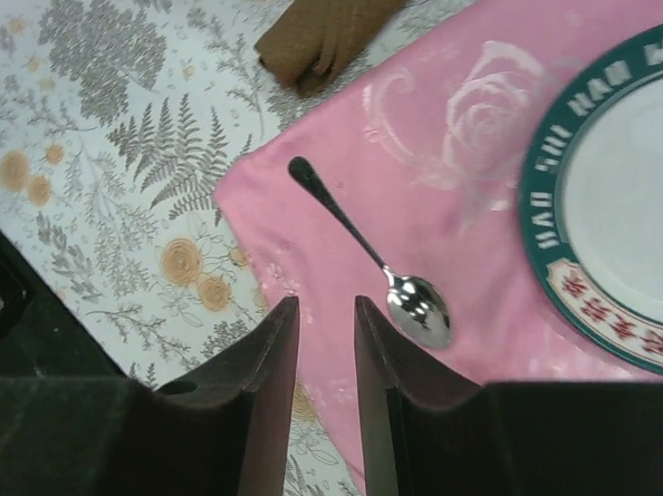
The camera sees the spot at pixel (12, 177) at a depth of 425 millimetres.
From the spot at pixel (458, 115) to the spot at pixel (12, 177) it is 420 millimetres.
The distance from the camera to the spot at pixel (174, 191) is 366 millimetres.
